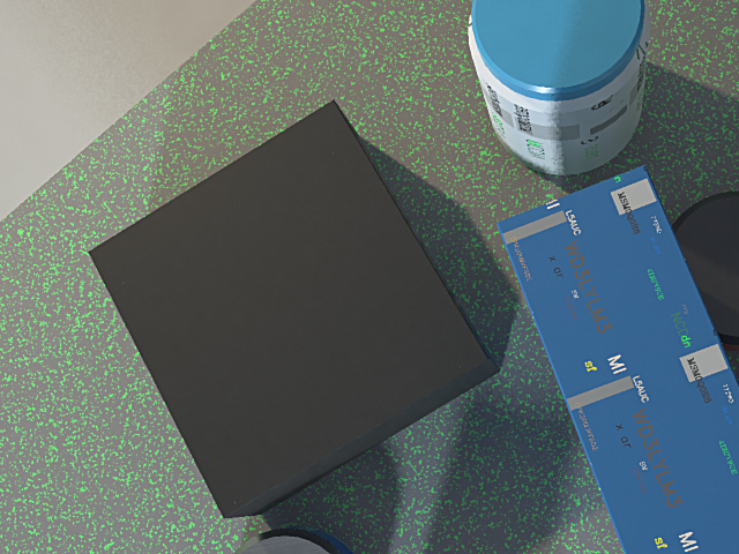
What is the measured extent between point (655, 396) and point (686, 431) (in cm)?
1.7

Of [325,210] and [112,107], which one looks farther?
[112,107]

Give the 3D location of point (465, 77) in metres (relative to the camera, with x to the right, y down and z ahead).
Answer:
(0.059, -0.122, 0.667)

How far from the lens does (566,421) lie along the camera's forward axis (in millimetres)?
617

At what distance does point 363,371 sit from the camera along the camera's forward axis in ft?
1.899

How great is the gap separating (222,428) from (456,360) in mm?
131

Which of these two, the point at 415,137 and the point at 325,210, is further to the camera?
the point at 415,137

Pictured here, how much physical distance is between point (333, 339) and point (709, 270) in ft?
0.675

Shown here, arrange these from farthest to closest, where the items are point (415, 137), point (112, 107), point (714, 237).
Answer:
1. point (112, 107)
2. point (415, 137)
3. point (714, 237)

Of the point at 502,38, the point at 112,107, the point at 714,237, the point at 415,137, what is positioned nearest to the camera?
the point at 502,38

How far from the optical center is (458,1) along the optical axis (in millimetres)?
677

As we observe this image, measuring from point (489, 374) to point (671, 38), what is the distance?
22.9cm

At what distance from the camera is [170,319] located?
606 millimetres

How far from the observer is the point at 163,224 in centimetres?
61.8

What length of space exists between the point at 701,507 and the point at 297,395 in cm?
24.1

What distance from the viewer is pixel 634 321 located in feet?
1.401

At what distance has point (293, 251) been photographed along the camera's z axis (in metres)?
0.599

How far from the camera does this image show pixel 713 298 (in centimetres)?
57.9

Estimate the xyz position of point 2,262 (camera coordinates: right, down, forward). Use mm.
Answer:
(-235, -9, 708)

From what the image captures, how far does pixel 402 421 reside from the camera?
605 mm

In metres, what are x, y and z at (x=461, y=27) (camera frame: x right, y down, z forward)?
(0.057, -0.155, 0.674)

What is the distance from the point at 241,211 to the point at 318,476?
156 mm
